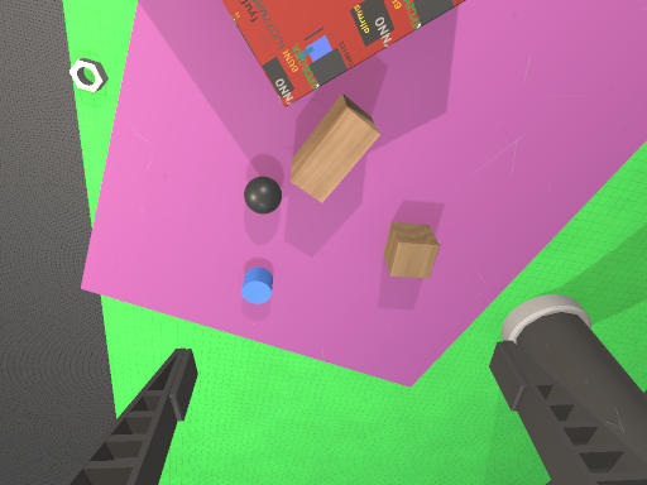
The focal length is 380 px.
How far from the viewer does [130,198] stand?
334 mm

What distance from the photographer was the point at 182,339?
433 millimetres

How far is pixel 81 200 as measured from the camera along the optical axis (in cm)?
135.7

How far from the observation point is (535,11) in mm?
268

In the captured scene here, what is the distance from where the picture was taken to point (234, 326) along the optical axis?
423mm

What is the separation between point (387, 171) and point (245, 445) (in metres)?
0.456

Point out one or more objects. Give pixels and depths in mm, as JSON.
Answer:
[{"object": "ball", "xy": [263, 195], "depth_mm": 304}, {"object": "cylinder", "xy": [257, 286], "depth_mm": 364}, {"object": "nut", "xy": [82, 78], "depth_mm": 276}, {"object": "block", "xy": [332, 148], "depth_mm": 268}]

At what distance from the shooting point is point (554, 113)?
30.7cm

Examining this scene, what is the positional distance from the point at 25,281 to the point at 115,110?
1647 mm

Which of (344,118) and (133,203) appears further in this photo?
(133,203)

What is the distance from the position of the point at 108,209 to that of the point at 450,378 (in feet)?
1.431

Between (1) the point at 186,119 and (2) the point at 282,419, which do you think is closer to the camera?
(1) the point at 186,119

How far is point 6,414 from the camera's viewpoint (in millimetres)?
2015

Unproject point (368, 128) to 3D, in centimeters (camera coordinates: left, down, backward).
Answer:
(-3.1, -7.8, -26.1)

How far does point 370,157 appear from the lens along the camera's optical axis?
32.1 cm

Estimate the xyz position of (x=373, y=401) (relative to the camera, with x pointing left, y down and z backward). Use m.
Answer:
(-0.067, 0.212, -0.510)

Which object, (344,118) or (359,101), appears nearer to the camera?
(344,118)

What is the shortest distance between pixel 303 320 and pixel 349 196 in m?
0.157
